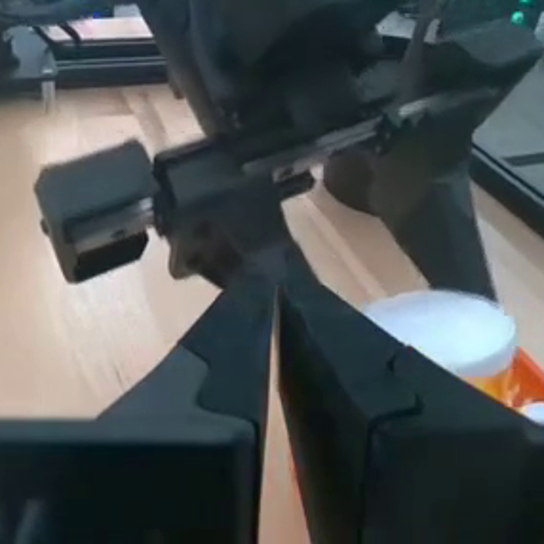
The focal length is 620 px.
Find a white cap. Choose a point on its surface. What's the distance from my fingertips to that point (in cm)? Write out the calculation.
Where the fingertips would meet: at (274, 305), depth ≈ 10.9 cm
White cap: at (449, 324), depth ≈ 16.9 cm
Forward = object depth − fingertip depth = 16.9 − 10.9 = 6.0 cm
Right of the fingertips ≈ 5.4 cm
Down from the fingertips ≈ 1.6 cm
Distance = √(forward² + right² + down²) = √(6.0² + 5.4² + 1.6²) = 8.2 cm
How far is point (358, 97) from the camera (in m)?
0.208
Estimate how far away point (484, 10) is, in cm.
326.8
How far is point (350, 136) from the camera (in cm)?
21.6
